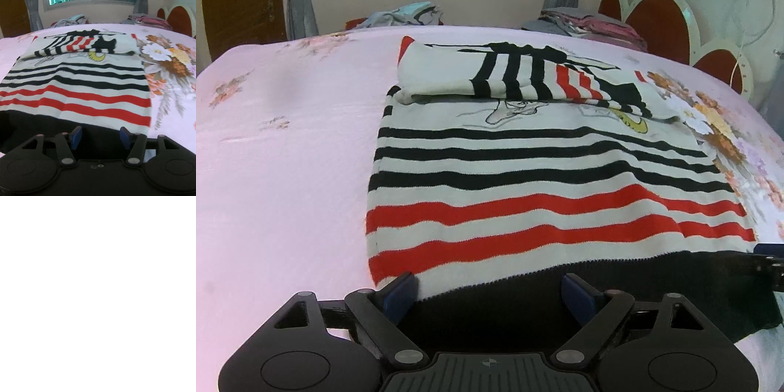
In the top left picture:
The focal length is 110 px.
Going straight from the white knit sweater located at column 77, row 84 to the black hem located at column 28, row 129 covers 138 millimetres.
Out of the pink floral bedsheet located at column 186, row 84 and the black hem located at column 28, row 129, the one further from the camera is the pink floral bedsheet.
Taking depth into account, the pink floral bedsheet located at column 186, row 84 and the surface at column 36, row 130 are 378 millimetres apart.
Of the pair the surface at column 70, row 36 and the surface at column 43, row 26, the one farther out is the surface at column 43, row 26.
